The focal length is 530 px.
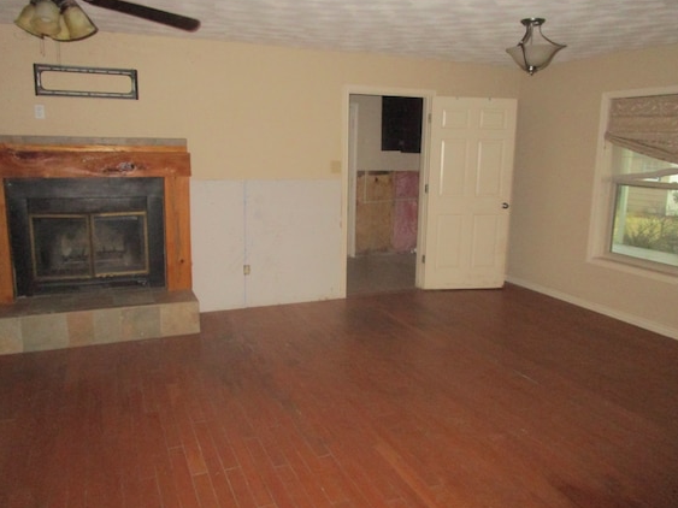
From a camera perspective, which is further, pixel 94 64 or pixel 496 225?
pixel 496 225

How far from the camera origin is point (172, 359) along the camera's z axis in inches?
147

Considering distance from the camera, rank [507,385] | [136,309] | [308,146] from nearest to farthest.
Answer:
1. [507,385]
2. [136,309]
3. [308,146]

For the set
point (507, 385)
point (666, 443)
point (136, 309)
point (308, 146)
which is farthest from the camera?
point (308, 146)

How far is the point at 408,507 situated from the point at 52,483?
1595 mm

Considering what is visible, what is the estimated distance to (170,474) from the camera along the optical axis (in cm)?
245

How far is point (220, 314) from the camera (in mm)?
4759

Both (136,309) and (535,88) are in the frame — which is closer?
(136,309)

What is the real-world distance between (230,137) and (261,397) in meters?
2.46

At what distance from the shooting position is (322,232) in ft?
16.9

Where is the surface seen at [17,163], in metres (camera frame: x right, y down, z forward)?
(-2.37, -0.67, 3.89)

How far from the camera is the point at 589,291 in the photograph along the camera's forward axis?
5056mm

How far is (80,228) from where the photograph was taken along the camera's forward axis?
14.0 ft

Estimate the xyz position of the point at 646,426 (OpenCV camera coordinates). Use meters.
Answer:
(1.71, 0.96, 2.93)

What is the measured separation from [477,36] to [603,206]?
206 cm

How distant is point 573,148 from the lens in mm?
5146

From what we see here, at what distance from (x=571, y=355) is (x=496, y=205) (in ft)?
6.80

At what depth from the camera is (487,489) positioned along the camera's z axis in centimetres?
239

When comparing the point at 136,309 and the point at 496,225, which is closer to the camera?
the point at 136,309

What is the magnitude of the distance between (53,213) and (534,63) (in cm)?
373

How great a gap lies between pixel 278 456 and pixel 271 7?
8.89 feet

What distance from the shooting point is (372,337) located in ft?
13.9

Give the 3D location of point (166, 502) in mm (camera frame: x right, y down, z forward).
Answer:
(-739, 1066, 2261)
